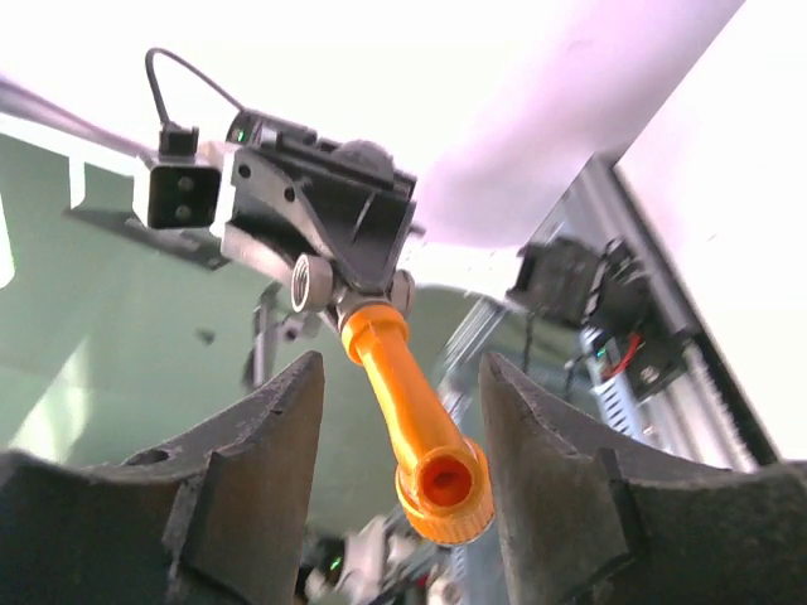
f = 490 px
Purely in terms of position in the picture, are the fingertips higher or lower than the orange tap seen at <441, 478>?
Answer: In the picture, the fingertips appear higher than the orange tap seen at <441, 478>.
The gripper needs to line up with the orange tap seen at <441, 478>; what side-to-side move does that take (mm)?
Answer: It's 12 mm to the right.
